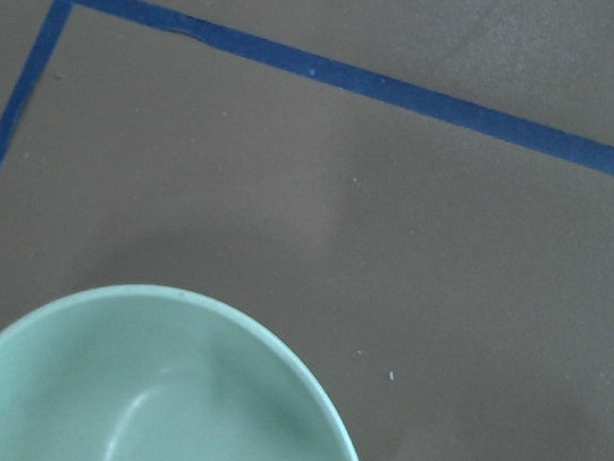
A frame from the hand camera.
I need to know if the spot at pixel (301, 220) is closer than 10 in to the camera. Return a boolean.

true

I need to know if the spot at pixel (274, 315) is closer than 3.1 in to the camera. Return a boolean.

false

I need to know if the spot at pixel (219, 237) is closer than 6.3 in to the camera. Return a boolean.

false

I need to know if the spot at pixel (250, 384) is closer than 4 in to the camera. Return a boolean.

false

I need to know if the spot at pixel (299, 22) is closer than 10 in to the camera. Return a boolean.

true

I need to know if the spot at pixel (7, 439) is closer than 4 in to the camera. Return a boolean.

false

